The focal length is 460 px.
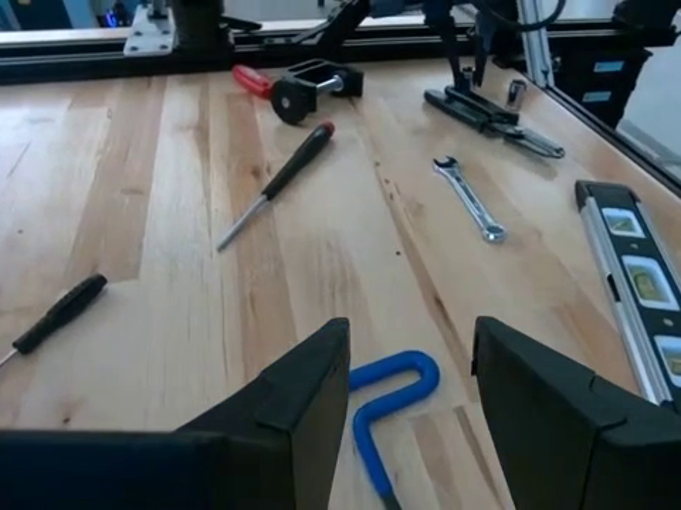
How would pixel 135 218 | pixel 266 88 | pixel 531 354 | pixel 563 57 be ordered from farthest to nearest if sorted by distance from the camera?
pixel 563 57, pixel 266 88, pixel 135 218, pixel 531 354

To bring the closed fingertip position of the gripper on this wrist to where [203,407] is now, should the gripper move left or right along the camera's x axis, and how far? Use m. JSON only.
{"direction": "left", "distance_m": 0.083}

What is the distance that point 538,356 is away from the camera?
8.0 cm

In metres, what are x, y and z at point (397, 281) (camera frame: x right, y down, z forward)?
(0.036, 0.016, 0.283)

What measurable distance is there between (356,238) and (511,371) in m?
0.24

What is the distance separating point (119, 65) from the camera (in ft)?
1.67

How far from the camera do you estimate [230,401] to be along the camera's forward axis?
66 millimetres

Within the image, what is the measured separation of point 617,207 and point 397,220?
15.9 centimetres

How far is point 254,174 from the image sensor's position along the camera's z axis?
14.68 inches

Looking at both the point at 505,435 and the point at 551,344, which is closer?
the point at 505,435

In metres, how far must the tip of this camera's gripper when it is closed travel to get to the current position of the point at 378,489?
0.11

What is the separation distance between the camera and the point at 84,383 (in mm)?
234

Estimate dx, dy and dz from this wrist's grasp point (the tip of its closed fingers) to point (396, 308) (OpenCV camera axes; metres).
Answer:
(0.015, 0.011, 0.159)

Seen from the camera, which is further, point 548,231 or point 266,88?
point 266,88

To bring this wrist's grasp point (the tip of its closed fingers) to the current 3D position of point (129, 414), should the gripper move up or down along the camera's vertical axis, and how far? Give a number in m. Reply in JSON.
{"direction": "down", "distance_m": 0.055}

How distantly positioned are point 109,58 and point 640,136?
226.5cm

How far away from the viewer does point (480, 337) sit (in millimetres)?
98

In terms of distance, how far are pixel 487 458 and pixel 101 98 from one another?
48.3 cm

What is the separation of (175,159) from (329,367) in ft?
1.17

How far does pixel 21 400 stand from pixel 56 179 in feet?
0.66

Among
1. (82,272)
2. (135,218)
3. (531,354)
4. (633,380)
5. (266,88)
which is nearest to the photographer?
(531,354)

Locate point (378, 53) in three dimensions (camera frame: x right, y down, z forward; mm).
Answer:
(46, -245, 555)

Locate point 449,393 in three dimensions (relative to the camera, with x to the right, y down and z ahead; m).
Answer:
(0.054, 0.069, 0.225)

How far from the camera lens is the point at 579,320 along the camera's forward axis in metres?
0.26

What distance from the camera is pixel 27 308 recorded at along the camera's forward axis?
272 mm

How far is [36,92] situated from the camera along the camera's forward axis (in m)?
0.49

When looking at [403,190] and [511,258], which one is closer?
[511,258]
